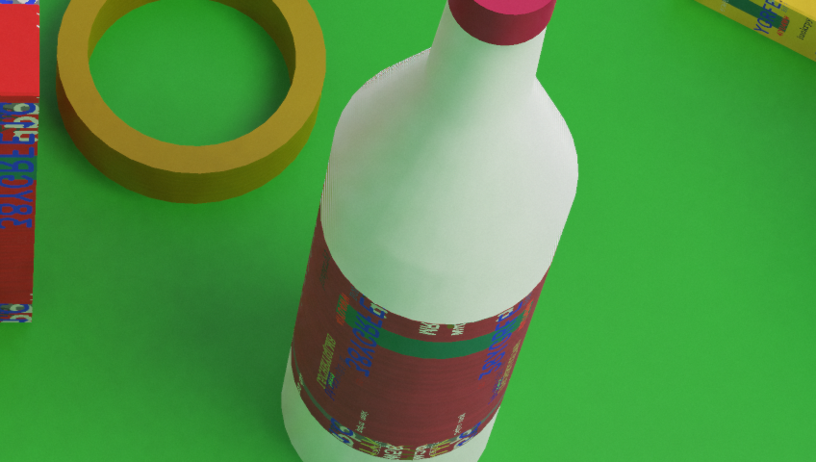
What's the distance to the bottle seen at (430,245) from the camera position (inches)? 38.3 inches.
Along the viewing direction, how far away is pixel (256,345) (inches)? 45.9 inches.
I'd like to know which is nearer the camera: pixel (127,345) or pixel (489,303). Pixel (489,303).
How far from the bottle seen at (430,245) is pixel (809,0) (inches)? 12.0 inches.
